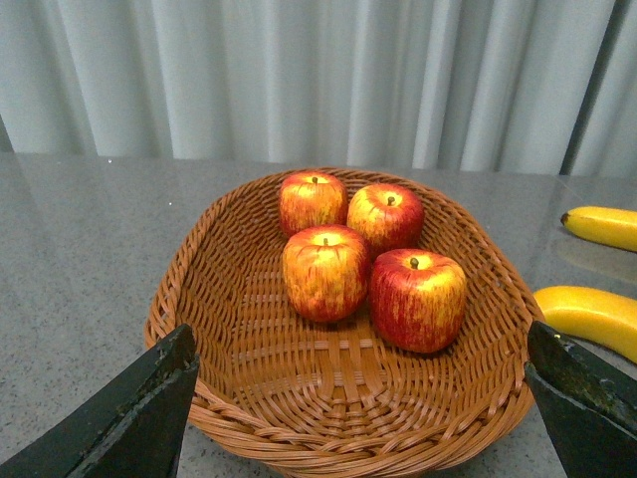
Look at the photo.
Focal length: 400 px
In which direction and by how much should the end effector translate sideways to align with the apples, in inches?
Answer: left: 0.2 inches
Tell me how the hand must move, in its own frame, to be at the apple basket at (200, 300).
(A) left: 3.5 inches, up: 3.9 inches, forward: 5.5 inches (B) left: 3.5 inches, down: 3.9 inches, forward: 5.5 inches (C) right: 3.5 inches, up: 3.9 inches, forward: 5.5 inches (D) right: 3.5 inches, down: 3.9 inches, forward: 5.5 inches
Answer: (B)
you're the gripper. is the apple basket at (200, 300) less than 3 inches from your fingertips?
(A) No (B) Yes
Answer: (A)
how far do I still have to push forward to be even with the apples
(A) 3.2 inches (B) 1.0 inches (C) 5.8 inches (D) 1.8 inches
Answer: (C)
